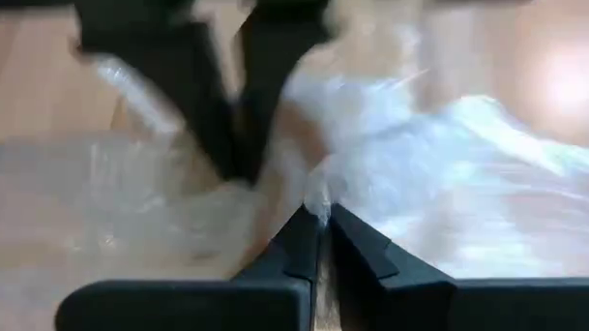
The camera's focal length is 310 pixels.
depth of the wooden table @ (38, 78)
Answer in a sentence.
Judging by eye, the wooden table @ (38, 78) is 20.0 centimetres from the camera.
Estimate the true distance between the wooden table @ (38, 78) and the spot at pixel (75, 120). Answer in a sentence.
A straight line from the wooden table @ (38, 78) to the spot at pixel (75, 120) would be 3.8 centimetres long.
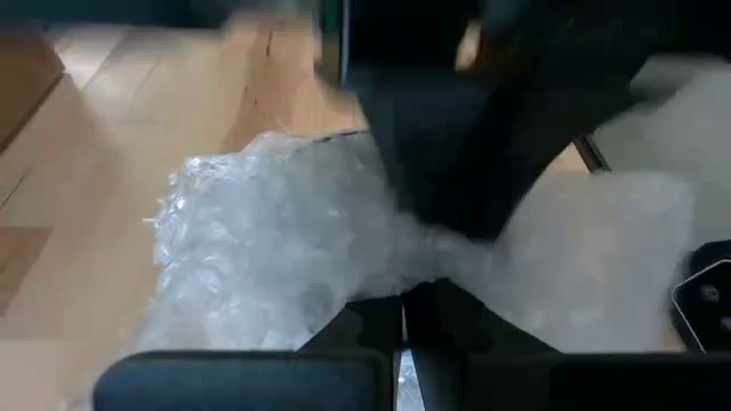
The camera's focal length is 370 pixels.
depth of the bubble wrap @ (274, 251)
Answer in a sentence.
Judging by eye, the bubble wrap @ (274, 251) is 9.8 centimetres from the camera.
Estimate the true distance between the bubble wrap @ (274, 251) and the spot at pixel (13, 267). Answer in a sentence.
A straight line from the bubble wrap @ (274, 251) to the spot at pixel (13, 267) would be 21.2 centimetres long.
